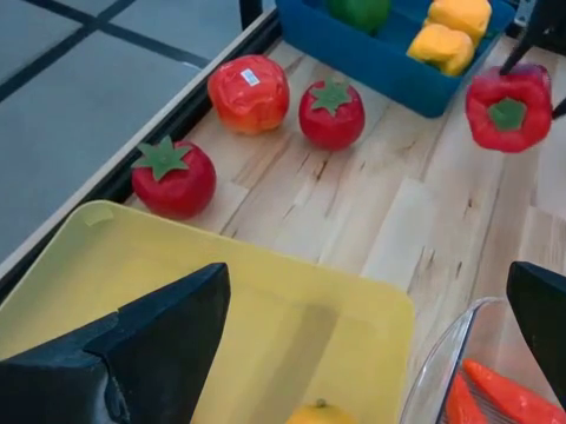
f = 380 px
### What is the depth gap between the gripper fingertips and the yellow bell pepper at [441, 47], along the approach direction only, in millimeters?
356 millimeters

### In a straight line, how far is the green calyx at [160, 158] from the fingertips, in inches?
10.1 inches

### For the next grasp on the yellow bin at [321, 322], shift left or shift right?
left

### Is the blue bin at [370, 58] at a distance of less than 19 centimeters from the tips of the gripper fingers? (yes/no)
no

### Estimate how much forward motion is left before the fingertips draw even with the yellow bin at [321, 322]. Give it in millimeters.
170 millimeters

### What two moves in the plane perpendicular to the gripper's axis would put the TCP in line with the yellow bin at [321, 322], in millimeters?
left: 21 millimeters, down: 135 millimeters

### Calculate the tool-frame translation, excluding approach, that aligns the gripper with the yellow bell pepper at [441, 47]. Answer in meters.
right: 0.106 meters, up: 0.086 meters

